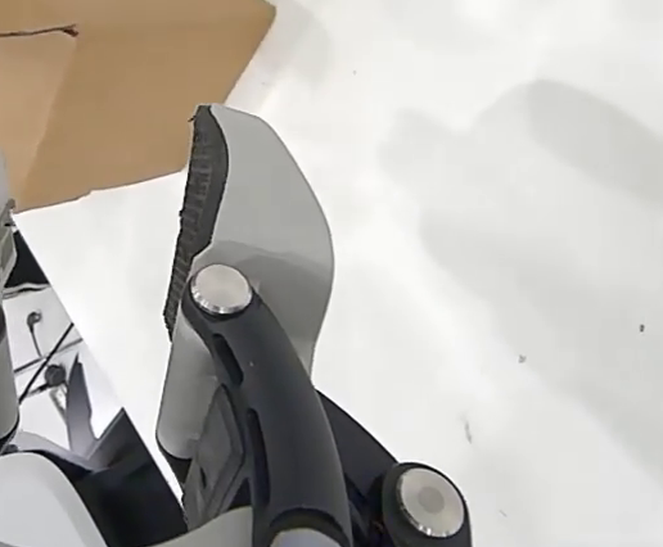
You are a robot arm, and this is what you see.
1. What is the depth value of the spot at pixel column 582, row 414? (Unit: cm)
The spot at pixel column 582, row 414 sits about 19.0 cm away.
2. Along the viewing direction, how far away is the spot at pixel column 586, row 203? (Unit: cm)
17.2 cm, roughly.
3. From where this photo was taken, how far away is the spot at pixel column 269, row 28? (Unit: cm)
Depth: 20.5 cm.
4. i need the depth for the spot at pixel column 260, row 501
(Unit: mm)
Estimated at 70 mm.
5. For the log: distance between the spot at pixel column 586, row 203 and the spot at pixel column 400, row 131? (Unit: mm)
Looks like 50 mm.
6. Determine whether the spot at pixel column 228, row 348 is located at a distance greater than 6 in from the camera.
No.
